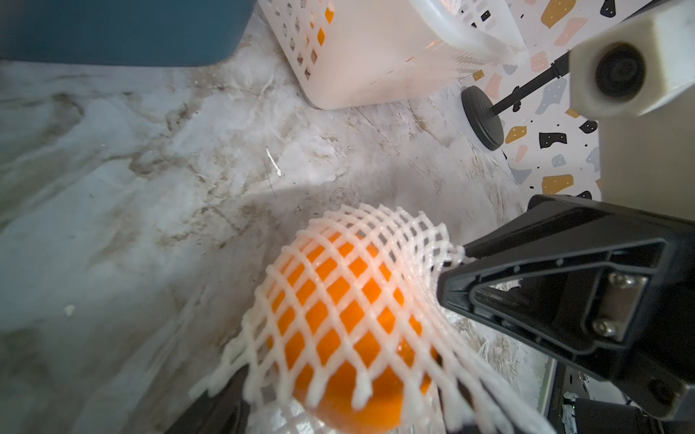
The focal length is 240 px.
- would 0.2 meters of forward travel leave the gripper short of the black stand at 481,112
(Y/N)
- Y.
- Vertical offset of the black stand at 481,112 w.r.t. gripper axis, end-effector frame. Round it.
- Estimate: 0.06 meters up.
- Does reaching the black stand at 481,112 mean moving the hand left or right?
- Right, as far as I can tell.
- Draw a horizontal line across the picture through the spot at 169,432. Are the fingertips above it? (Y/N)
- Y.
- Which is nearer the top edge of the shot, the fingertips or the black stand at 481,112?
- The black stand at 481,112 is closer to the top edge than the fingertips.
